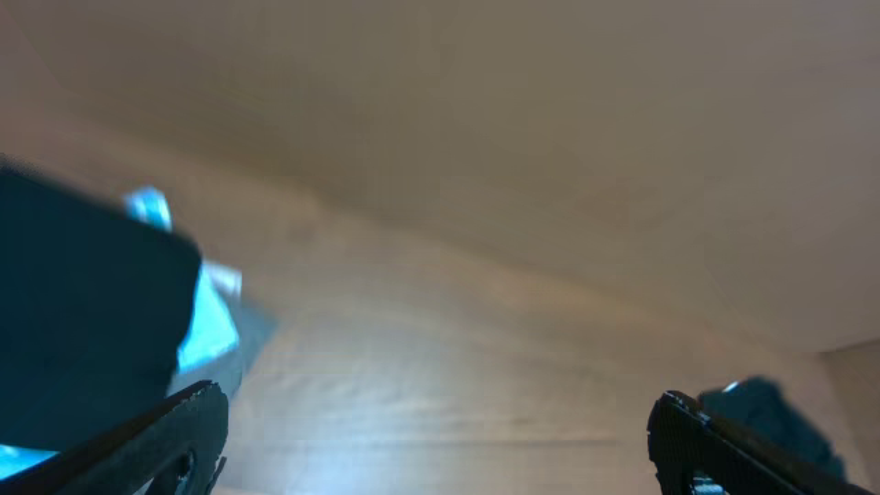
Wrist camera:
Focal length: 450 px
[request] What about the black garment @ (99, 274), within 590 mm of the jaw tips? Answer yes or no.
[reply] Yes.
